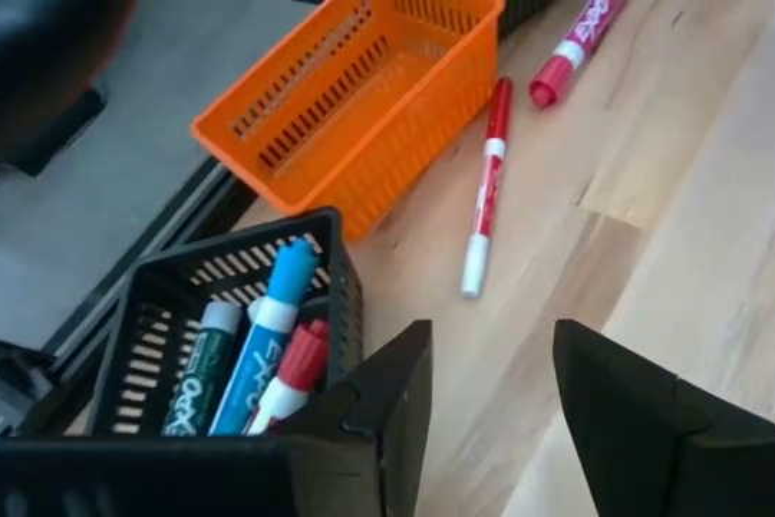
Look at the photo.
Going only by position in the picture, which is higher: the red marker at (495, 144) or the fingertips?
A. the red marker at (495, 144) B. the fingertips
A.

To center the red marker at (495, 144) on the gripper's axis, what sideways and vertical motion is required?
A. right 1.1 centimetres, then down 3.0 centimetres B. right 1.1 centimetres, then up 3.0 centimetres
B.

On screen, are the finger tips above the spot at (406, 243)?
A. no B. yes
A.

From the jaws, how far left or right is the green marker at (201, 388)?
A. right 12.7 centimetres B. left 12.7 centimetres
B.

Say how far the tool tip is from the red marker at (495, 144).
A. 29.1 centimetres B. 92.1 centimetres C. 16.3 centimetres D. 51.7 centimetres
C.

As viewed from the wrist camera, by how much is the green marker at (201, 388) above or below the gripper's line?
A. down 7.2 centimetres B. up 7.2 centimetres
A.

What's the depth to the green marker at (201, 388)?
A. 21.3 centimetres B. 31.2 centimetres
A.

